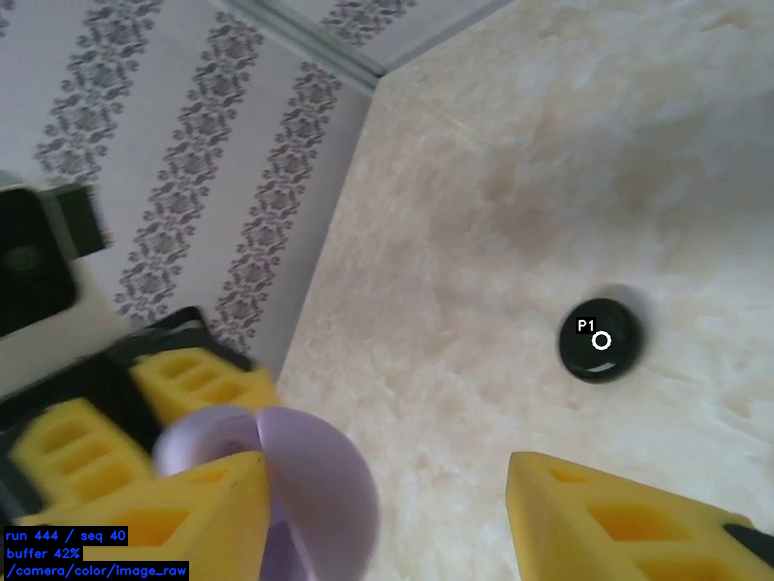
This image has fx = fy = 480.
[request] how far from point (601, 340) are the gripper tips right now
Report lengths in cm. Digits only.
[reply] 20.3
